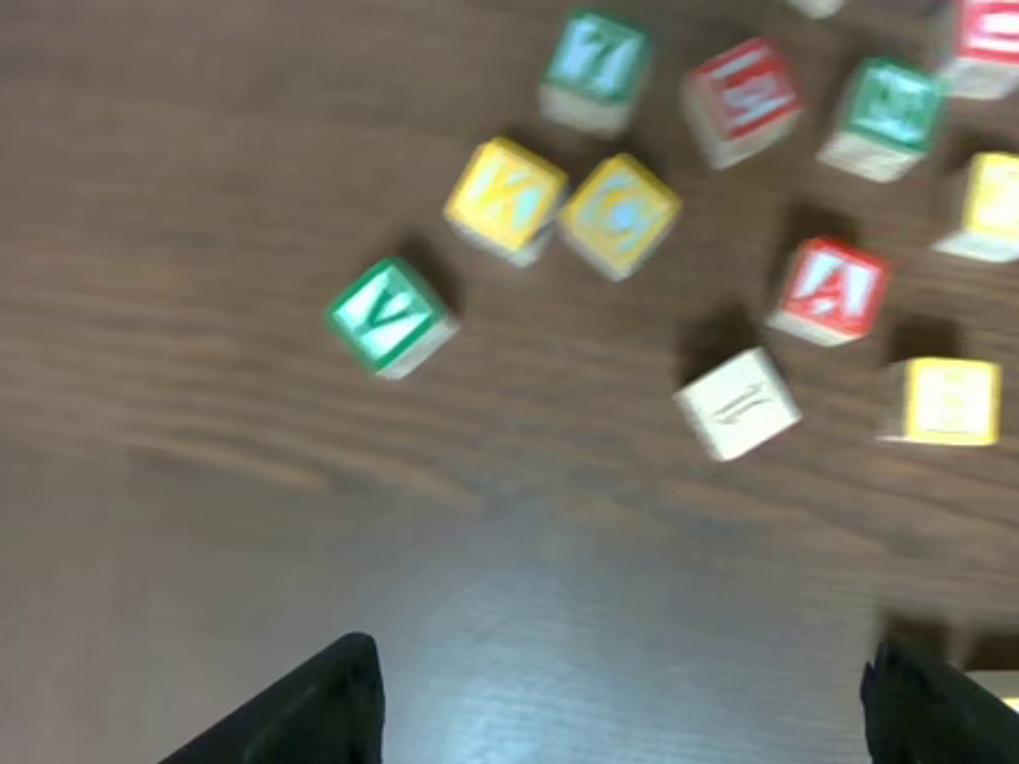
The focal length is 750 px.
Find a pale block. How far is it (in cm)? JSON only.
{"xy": [740, 402], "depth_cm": 26.3}
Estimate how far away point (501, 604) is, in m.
0.290
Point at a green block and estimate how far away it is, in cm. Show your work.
Location: (389, 315)
Edge pixels: (358, 281), (425, 356)
Size in the image = √((425 - 358)² + (356 - 281)²) = 101 px
True size ≈ 3.5 cm
Distance from the camera = focal length · true size / size in the image = 750 · 3.5 / 101 = 26.0 cm
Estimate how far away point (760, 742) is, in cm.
29.2
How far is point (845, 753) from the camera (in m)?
0.292
